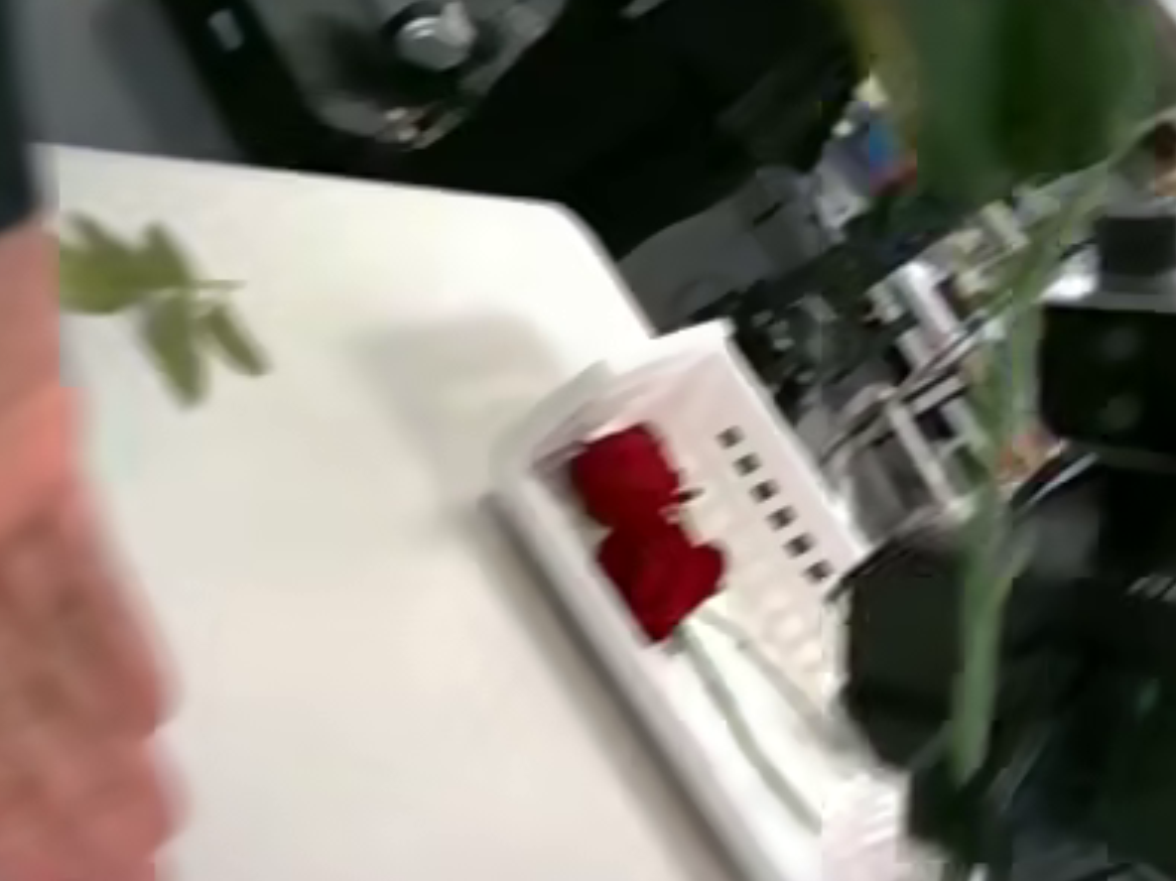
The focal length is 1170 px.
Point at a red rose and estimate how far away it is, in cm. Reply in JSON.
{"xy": [659, 575], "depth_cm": 72.0}
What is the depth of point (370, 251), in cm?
81.2
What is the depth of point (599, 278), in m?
1.133
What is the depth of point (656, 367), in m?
0.808
